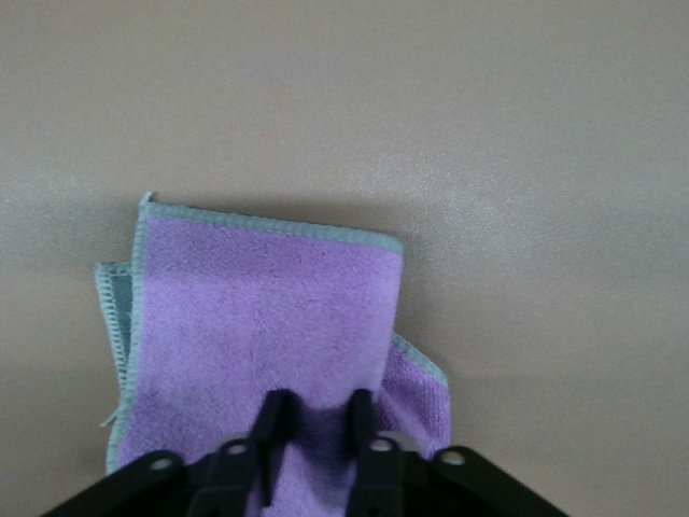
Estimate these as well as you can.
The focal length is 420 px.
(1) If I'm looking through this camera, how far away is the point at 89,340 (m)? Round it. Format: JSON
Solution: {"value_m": 0.17}
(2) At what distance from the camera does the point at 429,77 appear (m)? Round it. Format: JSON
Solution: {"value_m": 0.16}
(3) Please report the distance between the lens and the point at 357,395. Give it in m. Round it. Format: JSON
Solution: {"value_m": 0.15}
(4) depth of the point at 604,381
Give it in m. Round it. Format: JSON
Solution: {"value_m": 0.17}
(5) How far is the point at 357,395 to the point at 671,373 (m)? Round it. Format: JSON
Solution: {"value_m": 0.13}
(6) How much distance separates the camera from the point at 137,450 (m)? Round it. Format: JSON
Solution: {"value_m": 0.15}
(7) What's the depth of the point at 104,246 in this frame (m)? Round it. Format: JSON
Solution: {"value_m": 0.17}
